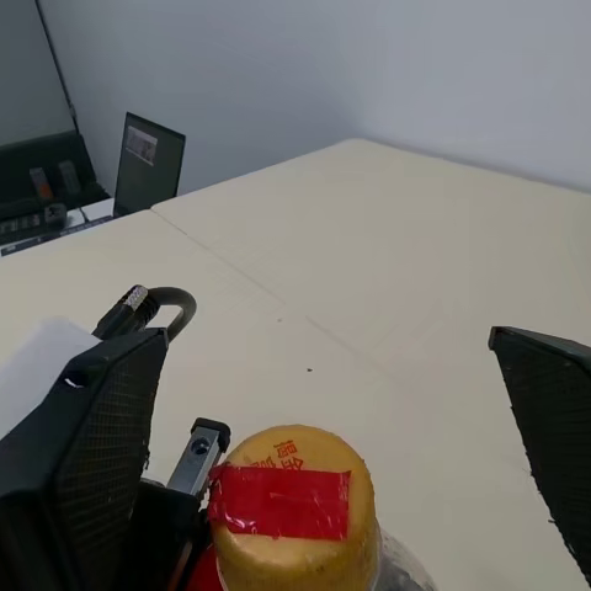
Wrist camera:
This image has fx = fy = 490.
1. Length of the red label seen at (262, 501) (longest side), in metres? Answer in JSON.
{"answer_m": 0.026}
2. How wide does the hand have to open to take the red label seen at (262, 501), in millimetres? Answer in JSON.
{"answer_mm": 12}
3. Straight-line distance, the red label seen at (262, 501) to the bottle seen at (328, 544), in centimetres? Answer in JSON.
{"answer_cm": 1.4}
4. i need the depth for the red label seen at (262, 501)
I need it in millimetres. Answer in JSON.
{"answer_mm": 91}
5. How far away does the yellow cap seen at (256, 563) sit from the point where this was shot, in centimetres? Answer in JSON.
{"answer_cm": 8.3}
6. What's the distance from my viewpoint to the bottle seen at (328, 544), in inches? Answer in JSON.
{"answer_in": 3.3}
